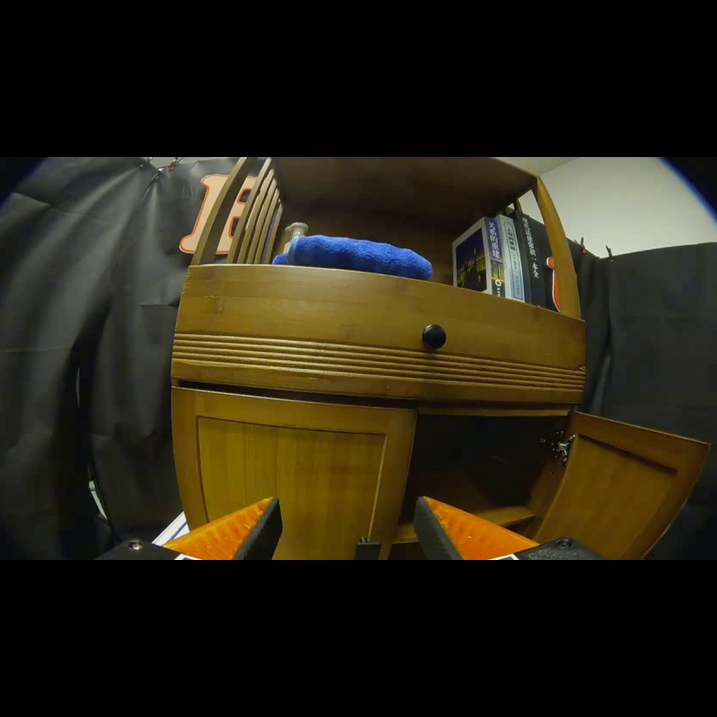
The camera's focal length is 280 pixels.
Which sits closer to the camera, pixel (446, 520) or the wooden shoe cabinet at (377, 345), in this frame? Pixel (446, 520)
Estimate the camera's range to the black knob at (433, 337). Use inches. Approx. 10.4 in
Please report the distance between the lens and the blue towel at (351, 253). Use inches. Approx. 11.8 in
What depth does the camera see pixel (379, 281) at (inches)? Approx. 10.6 in
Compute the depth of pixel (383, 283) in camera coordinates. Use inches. Approx. 10.6 in
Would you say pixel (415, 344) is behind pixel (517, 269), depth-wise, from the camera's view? No
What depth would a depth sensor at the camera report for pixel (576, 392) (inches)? Approx. 11.6 in
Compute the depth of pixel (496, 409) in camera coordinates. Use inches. Approx. 11.4 in
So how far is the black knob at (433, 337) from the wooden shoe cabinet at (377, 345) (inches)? Approx. 2.2 in
